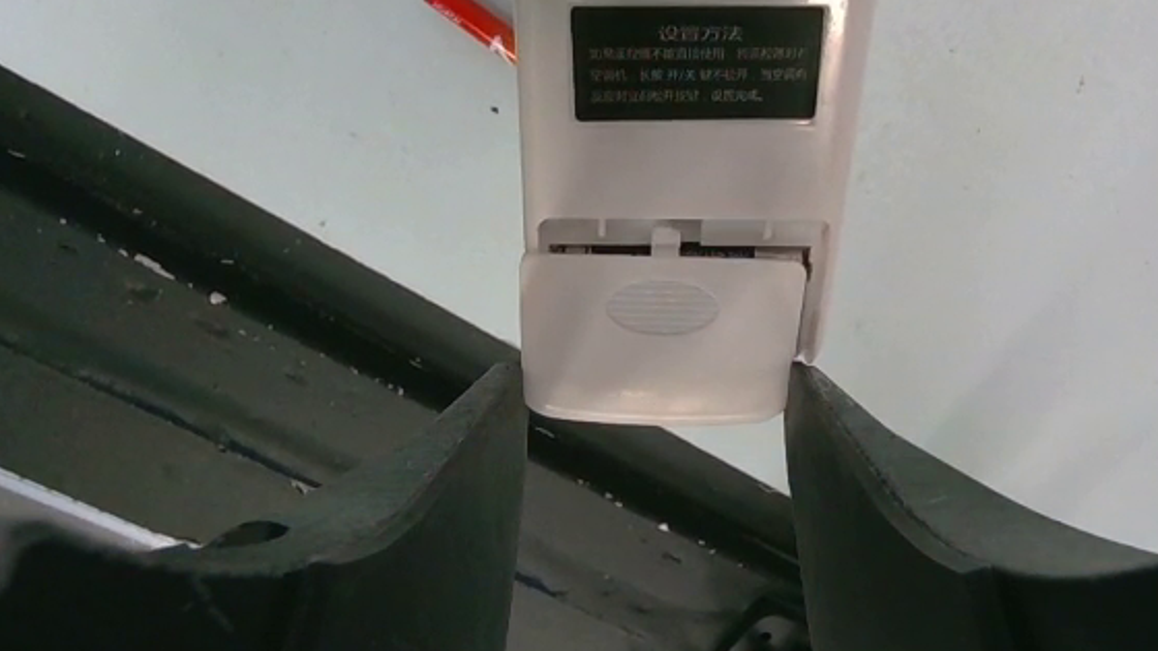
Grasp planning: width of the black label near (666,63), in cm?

My estimate is 1.7 cm.

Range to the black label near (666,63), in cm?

12.3 cm.

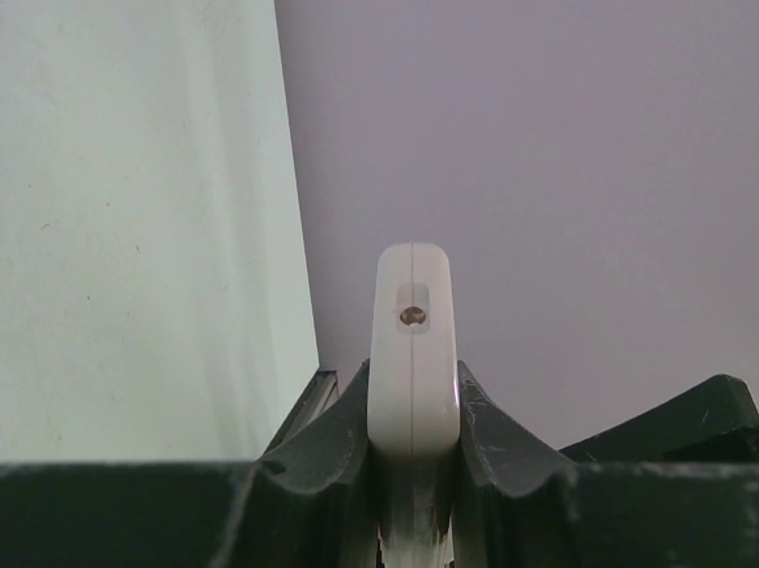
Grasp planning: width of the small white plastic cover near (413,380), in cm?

My estimate is 1.6 cm.

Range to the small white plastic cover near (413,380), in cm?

9.4 cm.

